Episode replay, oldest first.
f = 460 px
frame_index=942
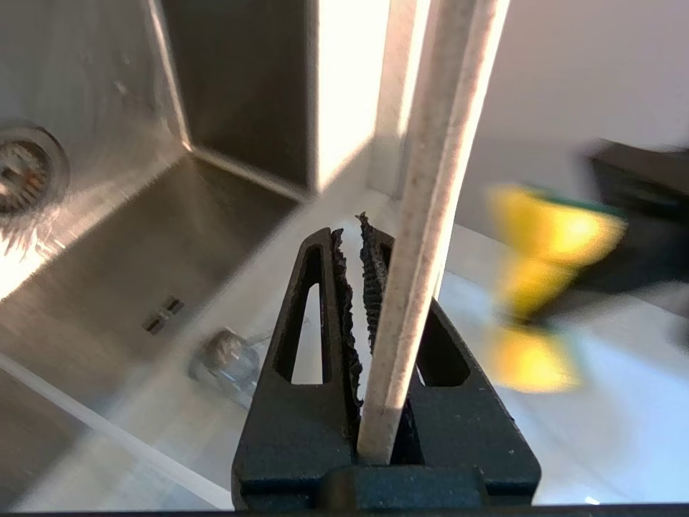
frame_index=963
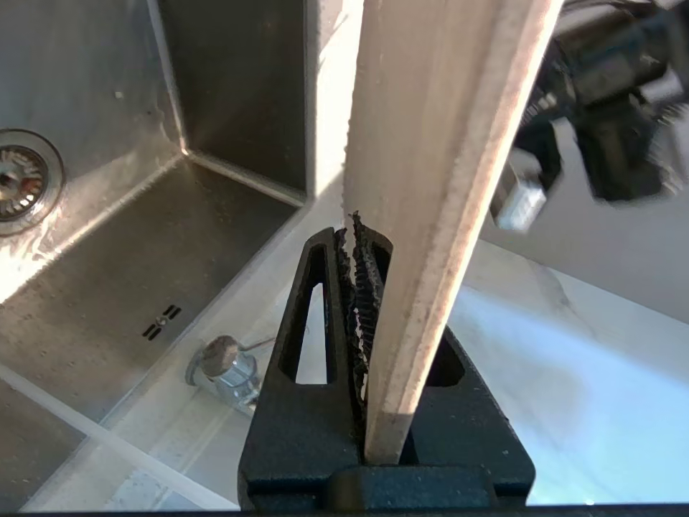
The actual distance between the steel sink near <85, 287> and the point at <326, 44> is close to 38.4cm.
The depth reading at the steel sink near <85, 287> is 51.0cm.
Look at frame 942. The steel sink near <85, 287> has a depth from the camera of 50.7cm.
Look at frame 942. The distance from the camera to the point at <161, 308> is 50.4cm.
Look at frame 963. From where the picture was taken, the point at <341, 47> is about 51.7cm away.
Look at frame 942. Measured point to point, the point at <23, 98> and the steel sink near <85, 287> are 20.9cm apart.
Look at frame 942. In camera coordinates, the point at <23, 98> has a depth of 43.1cm.
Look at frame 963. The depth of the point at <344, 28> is 50.5cm.
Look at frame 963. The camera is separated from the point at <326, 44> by 48.7cm.
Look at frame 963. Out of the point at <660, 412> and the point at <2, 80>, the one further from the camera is the point at <660, 412>.
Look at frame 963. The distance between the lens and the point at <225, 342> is 45.1cm.
